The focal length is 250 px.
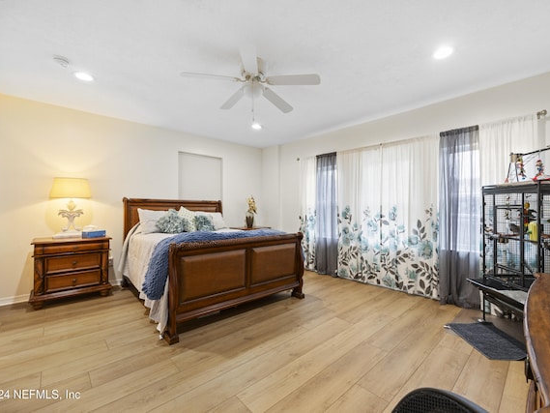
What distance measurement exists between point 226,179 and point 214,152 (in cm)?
60

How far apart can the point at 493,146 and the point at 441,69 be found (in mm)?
1098

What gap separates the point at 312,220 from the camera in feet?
15.8

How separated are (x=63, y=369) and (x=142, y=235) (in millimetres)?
1862

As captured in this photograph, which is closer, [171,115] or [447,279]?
[447,279]

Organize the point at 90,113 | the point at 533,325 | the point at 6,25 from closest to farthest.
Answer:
the point at 533,325 < the point at 6,25 < the point at 90,113

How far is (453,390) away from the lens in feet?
5.41

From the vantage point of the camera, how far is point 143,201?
417 centimetres

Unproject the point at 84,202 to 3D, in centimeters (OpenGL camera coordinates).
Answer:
(-274, 6, -375)

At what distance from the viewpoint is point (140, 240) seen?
3331mm

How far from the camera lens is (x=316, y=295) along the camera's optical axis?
11.3 feet

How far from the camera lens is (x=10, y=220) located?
10.7 ft

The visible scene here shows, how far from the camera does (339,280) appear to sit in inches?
162

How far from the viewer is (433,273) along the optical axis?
10.5 ft

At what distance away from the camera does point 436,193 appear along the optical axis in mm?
3225

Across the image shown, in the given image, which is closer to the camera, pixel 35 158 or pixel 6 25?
pixel 6 25

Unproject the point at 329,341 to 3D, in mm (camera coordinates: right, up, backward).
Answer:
(494, -1223, -2260)

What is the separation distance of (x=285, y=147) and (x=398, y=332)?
4.04m

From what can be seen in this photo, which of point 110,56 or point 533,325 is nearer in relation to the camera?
point 533,325

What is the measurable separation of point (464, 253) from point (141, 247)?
395cm

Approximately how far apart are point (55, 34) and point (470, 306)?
16.0ft

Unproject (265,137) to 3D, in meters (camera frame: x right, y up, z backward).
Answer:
(-0.18, 1.36, -5.00)

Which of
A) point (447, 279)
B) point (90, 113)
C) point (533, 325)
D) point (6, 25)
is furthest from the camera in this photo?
point (90, 113)
